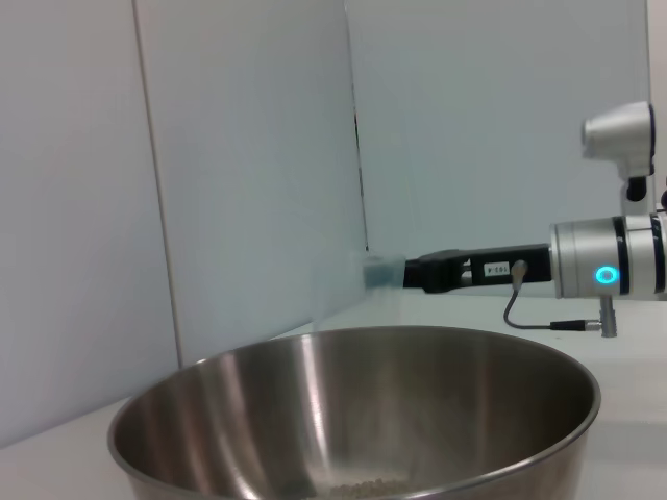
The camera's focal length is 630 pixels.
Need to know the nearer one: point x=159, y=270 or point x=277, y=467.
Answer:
point x=277, y=467
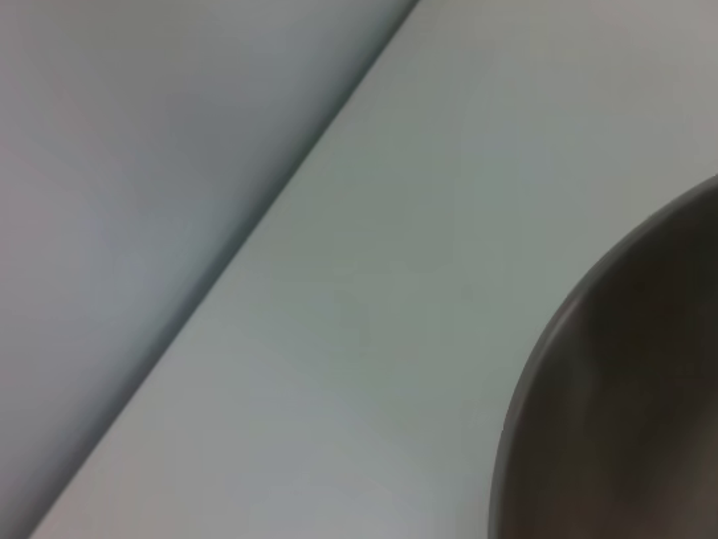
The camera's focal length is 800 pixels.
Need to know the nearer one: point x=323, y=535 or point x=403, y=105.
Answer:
point x=323, y=535
